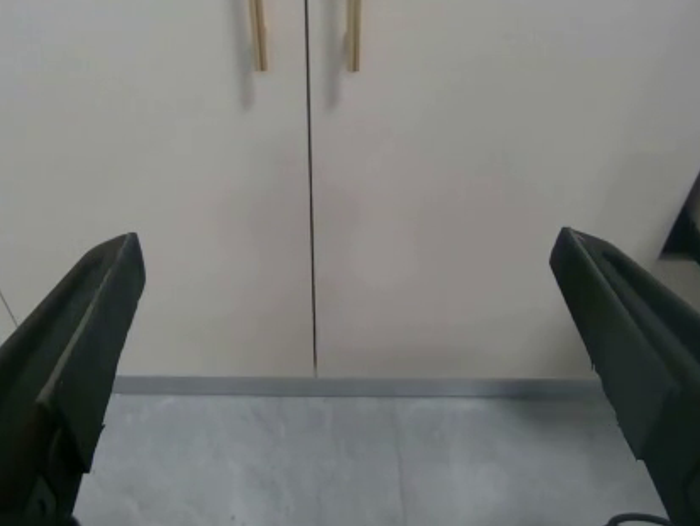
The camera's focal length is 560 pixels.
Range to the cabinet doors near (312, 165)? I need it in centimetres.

57.4

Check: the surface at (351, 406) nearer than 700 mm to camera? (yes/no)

No

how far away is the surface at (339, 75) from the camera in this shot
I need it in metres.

0.516

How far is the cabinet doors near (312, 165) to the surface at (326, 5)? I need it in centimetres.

15.5

